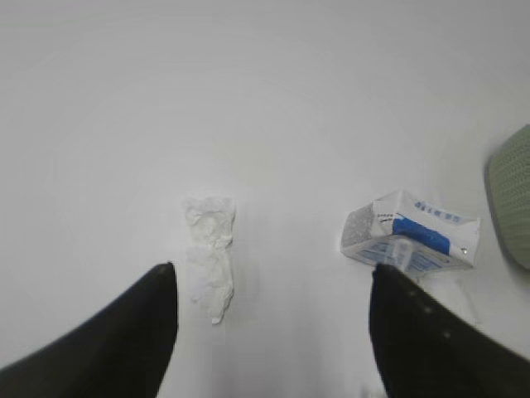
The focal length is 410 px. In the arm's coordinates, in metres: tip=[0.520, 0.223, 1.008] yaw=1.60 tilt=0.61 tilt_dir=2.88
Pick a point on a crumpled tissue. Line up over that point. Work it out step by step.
Crumpled tissue: pixel (211, 258)
Going straight down, the gripper lands at: (215, 285)
Gap right in the picture ≈ -0.004 m
Gap up in the picture ≈ 0.022 m
Picture right, in the arm's axes = (cos(yaw), sin(yaw)) = (cos(1.60), sin(1.60)) = (-0.029, 1.000)
Picture up, in the arm's axes = (-sin(yaw), cos(yaw)) = (-1.000, -0.029)
Move = gap right · picture right + gap up · picture up = -0.004 · (-0.029, 1.000) + 0.022 · (-1.000, -0.029) = (-0.022, -0.005) m
Goal = tip + move = (0.520, 0.223) + (-0.022, -0.005) = (0.498, 0.218) m
Length of the move = √((-0.022)² + (-0.005)²) = 0.023 m
Lined up to begin with (within 0.02 m)? 0.023 ≥ 0.02, so no
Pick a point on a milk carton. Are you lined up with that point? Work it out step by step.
Milk carton: pixel (410, 237)
Going straight down, the gripper lands at: (215, 285)
Gap right in the picture ≈ 0.121 m
Gap up in the picture ≈ 0.033 m
Picture right, in the arm's axes = (cos(yaw), sin(yaw)) = (cos(1.60), sin(1.60)) = (-0.029, 1.000)
Picture up, in the arm's axes = (-sin(yaw), cos(yaw)) = (-1.000, -0.029)
Move = gap right · picture right + gap up · picture up = 0.121 · (-0.029, 1.000) + 0.033 · (-1.000, -0.029) = (-0.037, 0.120) m
Goal = tip + move = (0.520, 0.223) + (-0.037, 0.120) = (0.483, 0.343) m
Length of the move = √((-0.037)² + 0.120²) = 0.126 m
Lined up (within 0.02 m)? 0.126 ≥ 0.02, so no
